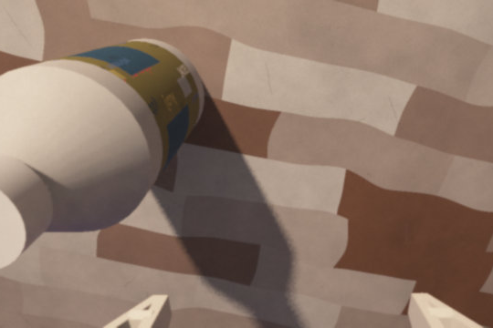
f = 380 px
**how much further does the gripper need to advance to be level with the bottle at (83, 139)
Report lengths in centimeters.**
~2.3 centimeters

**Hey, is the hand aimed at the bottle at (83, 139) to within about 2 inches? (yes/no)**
no

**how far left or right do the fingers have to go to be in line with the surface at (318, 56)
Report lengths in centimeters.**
1.8 centimeters right

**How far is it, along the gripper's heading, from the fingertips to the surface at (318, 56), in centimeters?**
~14.7 centimeters

